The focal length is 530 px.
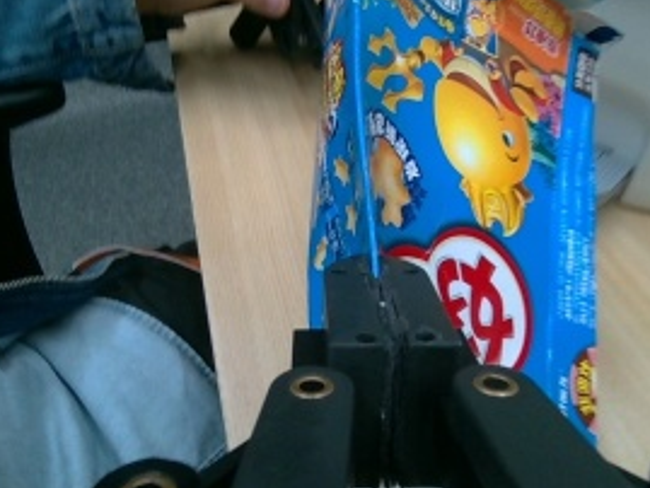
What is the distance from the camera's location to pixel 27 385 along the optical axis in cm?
28.0

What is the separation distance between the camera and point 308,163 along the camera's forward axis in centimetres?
34.8

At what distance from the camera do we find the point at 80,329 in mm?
331

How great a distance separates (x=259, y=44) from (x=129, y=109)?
1.179 m

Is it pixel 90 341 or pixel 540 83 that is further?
pixel 90 341

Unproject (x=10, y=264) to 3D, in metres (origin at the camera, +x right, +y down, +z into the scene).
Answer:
(-0.276, 0.018, 0.458)

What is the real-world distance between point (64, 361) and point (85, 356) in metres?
0.013

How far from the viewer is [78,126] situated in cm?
146.3

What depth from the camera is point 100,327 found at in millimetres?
332

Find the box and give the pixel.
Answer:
[467,153]

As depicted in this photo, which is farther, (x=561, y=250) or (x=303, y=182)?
(x=303, y=182)

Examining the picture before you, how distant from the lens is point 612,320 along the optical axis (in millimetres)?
261

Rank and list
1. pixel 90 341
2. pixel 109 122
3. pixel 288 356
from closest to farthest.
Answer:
pixel 288 356 → pixel 90 341 → pixel 109 122

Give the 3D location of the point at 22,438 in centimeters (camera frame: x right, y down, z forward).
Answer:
(-14.6, 9.4, 24.9)

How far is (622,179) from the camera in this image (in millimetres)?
280

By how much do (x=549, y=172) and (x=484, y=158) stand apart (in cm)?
2.7

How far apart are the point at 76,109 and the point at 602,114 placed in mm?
1535

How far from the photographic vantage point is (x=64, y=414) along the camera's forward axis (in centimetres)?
27.6
